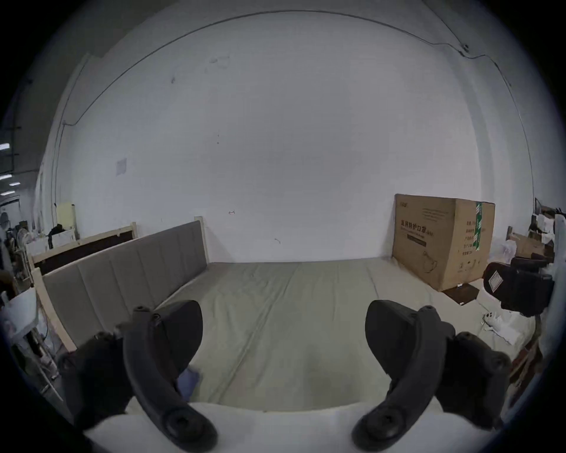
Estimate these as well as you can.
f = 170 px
> please estimate depth for the spot at <168, 262>
Tell me briefly.
About 779 mm.
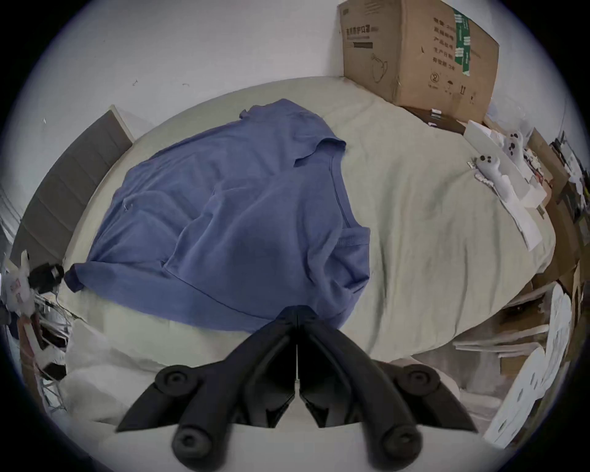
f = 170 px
> please estimate depth for the spot at <271, 95>
Tell me briefly.
About 519 mm.
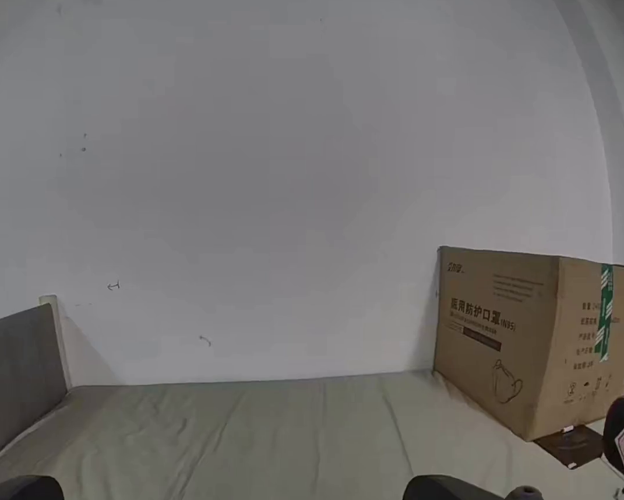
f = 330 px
> please estimate depth for the spot at <228, 54>
Tell me briefly.
About 1130 mm.
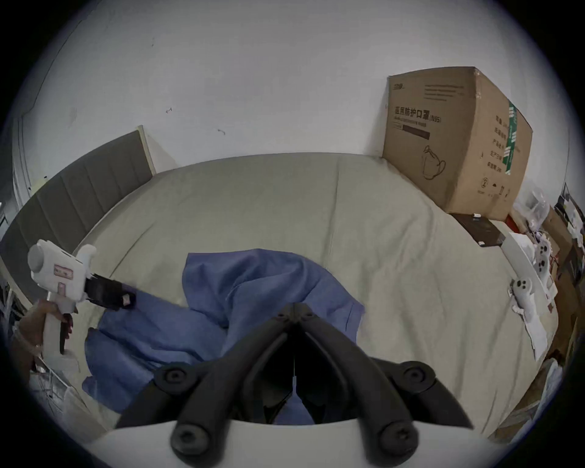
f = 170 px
> please estimate depth for the spot at <150, 305>
Tell me briefly.
About 213 mm.
